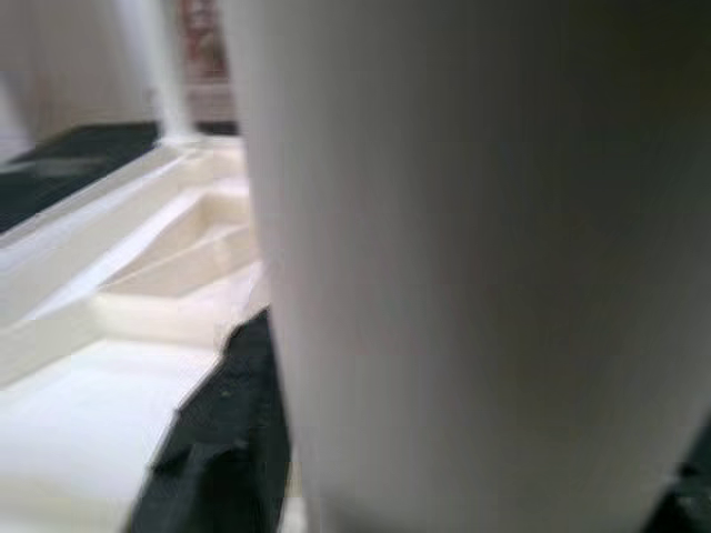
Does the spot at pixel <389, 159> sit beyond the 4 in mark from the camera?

No

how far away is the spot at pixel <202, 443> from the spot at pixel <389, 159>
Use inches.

Estimated: 1.8 in.

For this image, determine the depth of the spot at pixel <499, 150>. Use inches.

Roughly 1.7 in from the viewpoint.

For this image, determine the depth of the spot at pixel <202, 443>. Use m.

I'd say 0.061 m.

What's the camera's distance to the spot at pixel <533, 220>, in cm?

It's about 4.6 cm away.

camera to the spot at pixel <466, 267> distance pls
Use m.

0.050 m.

